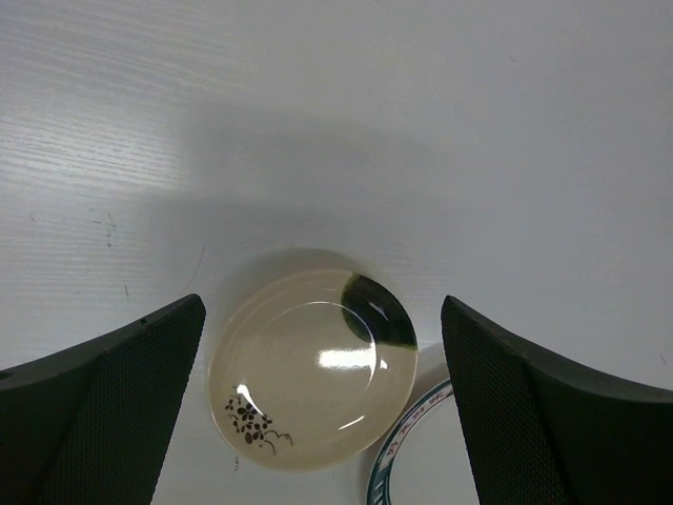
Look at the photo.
Which of these two is further from the camera: the white teal-rimmed plate near <422, 465>, the cream plate near <311, 372>? The white teal-rimmed plate
Planning a pinch grasp: is the cream plate near <311, 372> narrower than the 20 centimetres finger gap? Write 1 for yes and 0 for no. 1
Q: distance between the white teal-rimmed plate near <422, 465> and the cream plate near <311, 372>? Roughly is fine. Spell it out. Fourteen centimetres
